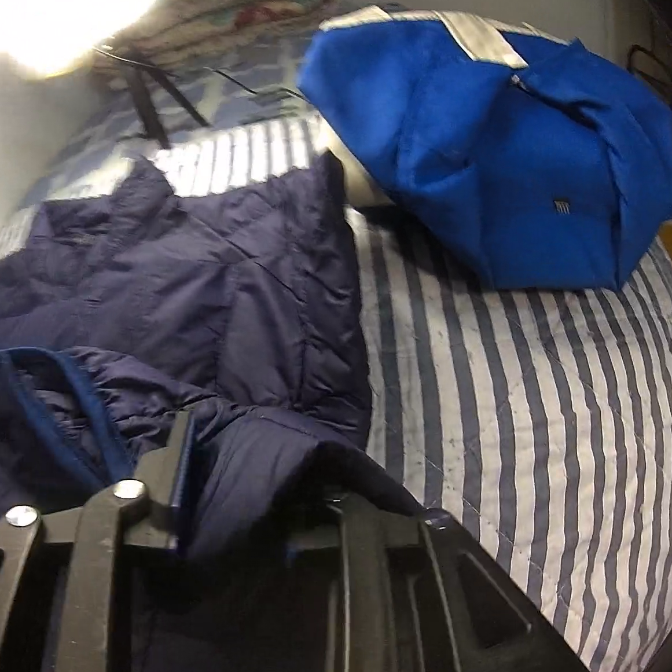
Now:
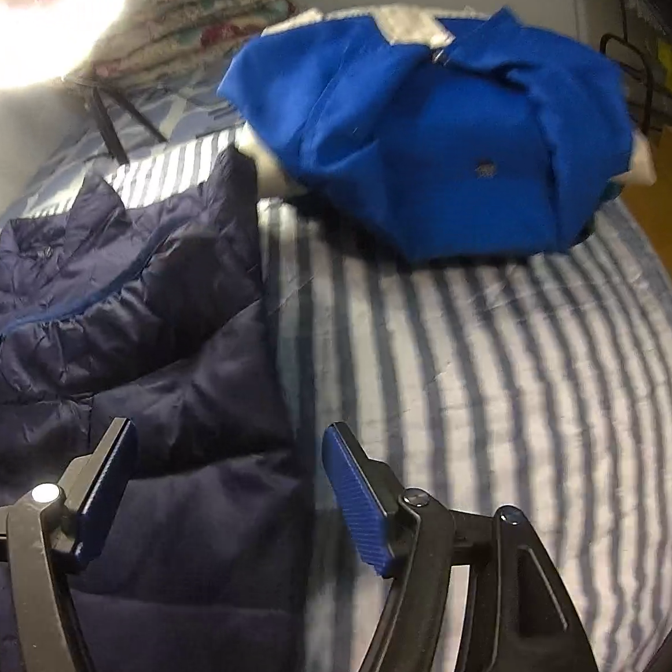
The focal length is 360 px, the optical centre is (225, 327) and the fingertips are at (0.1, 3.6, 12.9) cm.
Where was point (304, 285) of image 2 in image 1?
[383, 298]
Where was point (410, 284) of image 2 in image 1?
[482, 305]
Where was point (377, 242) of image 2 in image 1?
[453, 260]
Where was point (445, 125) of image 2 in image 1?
[529, 157]
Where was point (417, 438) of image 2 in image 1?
[490, 457]
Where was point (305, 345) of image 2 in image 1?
[389, 361]
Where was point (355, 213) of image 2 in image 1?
[444, 235]
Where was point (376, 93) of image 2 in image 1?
[470, 114]
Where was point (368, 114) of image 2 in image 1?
[464, 135]
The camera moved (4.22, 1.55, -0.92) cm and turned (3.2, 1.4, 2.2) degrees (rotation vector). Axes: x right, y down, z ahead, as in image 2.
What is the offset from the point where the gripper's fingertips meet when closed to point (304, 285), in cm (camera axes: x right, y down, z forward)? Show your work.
In image 1: (383, 298)
Lens distortion: too large to triangulate
Estimated depth ~ 21.0 cm
Right of the camera = (x - centre x) * depth / focal length = (304 - 225) * 21.0 / 360 = 4.6 cm
Down from the camera = (y - centre y) * depth / focal length = (285 - 327) * 21.0 / 360 = -2.5 cm
Offset = (right, down, depth) - fingertips = (4.6, -2.5, 21.0) - (0.1, 3.6, 12.9) = (4.5, -6.1, 8.1) cm
Between the fingers? no
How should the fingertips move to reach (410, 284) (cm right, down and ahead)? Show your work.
In image 1: (482, 305)
Lens distortion: too large to triangulate
Estimated depth ~ 18.3 cm
Right of the camera ~ 10.4 cm
Down from the camera ~ -2.4 cm
Offset = (right, down, depth) - fingertips = (10.4, -2.4, 18.3) - (0.1, 3.6, 12.9) = (10.3, -6.0, 5.4) cm
Between the fingers? no
